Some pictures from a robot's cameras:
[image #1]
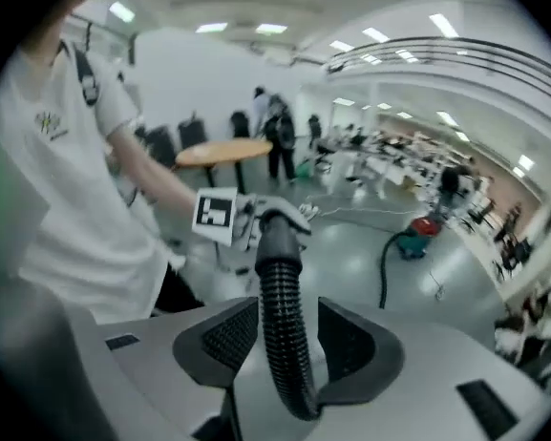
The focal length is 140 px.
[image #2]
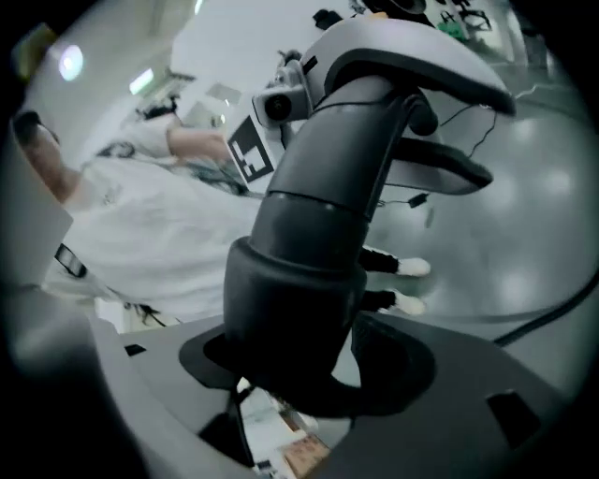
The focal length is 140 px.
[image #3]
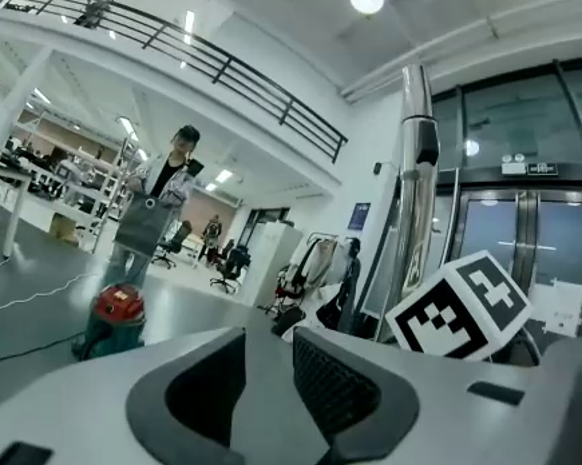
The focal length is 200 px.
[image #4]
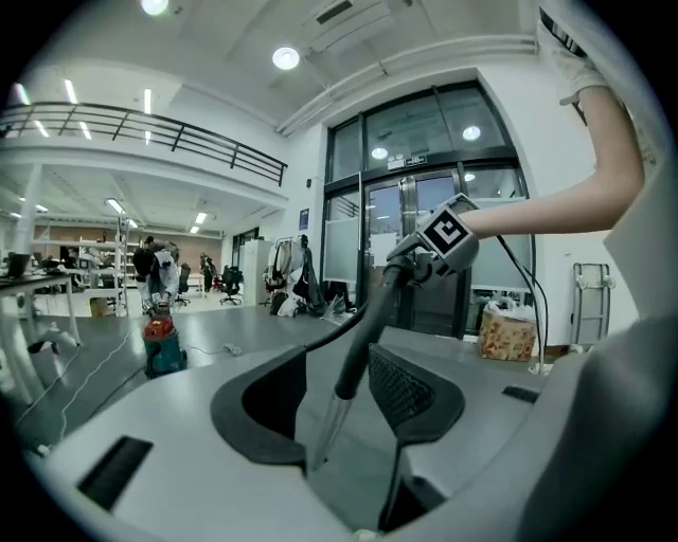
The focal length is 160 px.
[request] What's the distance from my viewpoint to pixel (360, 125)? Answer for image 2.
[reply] roughly 0.09 m
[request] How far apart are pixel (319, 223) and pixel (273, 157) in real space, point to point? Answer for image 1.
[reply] roughly 1.50 m
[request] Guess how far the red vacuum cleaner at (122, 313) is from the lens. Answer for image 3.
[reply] roughly 0.80 m
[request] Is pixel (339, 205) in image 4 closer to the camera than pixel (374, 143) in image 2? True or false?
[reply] false
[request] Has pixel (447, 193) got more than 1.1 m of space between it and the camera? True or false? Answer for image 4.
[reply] true
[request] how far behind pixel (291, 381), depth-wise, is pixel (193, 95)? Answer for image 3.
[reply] roughly 0.86 m
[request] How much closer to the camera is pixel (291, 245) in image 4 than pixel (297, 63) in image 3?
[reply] 0.50 m
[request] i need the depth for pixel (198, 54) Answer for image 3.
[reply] roughly 2.50 m
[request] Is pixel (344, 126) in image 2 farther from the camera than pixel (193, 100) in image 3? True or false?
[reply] false
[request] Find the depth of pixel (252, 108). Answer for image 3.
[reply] roughly 2.79 m
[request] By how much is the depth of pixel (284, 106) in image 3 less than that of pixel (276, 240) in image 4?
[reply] 0.74 m
